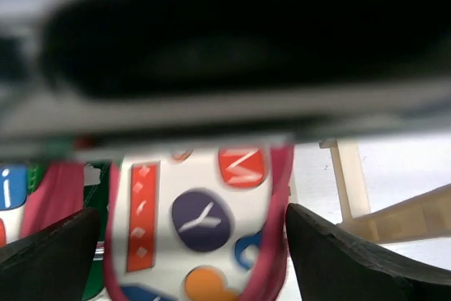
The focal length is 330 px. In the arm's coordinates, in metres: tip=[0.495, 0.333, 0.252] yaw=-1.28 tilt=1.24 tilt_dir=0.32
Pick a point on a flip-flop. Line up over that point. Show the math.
Flip-flop: at (196, 245)
Where the gripper would land: (191, 213)
Gap right in the picture ≈ 0.004 m
Gap up in the picture ≈ -0.017 m
Picture right, in the arm's axes = (cos(yaw), sin(yaw)) = (cos(-1.28), sin(-1.28)) = (0.287, -0.958)
Picture up, in the arm's axes = (-sin(yaw), cos(yaw)) = (0.958, 0.287)
Move = gap right × picture right + gap up × picture up = 0.004 × (0.287, -0.958) + (-0.017) × (0.958, 0.287) = (-0.015, -0.009) m
Target = tip + move = (0.495, 0.333) + (-0.015, -0.009) = (0.480, 0.324) m
Length of the move = √((-0.015)² + (-0.009)²) = 0.017 m
Lined up to begin with (within 0.02 m)? 0.017 < 0.02, so yes
